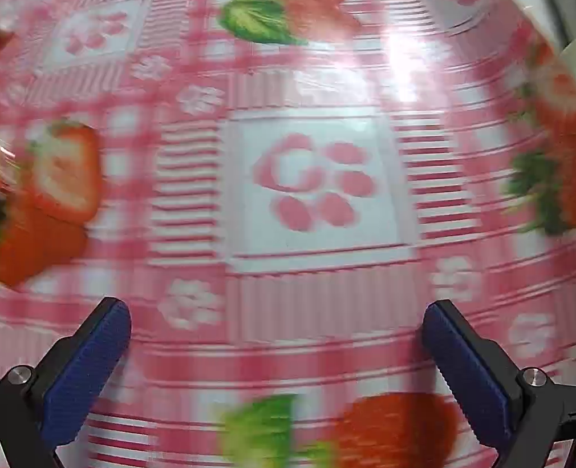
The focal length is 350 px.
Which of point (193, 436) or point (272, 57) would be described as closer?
point (193, 436)

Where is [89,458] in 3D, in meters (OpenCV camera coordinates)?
(-0.071, 0.085, 0.095)

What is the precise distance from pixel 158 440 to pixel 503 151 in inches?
7.36

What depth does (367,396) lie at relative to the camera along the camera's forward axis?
10.9 centimetres

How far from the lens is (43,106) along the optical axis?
0.154m

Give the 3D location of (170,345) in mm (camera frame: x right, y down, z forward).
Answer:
(-41, 40, 115)

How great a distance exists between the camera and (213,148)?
0.476 ft

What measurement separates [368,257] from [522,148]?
94mm

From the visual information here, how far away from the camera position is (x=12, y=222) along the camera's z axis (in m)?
0.128

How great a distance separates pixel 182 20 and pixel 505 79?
0.190 meters

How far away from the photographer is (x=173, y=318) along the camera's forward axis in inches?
4.68

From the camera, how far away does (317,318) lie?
12.0 cm

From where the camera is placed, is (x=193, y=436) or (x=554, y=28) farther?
(x=554, y=28)

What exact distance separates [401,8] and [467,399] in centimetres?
21.8

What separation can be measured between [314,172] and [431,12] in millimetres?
147

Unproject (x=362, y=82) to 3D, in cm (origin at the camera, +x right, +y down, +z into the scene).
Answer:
(3.8, -7.4, 16.0)

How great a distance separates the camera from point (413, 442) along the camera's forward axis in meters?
0.102

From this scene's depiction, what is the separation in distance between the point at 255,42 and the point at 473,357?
17.8 centimetres

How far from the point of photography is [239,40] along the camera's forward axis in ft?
0.563

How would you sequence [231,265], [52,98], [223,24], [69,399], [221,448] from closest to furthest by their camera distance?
1. [69,399]
2. [221,448]
3. [231,265]
4. [52,98]
5. [223,24]

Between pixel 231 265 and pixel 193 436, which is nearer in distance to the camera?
pixel 193 436

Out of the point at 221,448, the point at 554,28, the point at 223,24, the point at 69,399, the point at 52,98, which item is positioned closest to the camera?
the point at 69,399

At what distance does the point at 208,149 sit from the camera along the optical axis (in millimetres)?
145
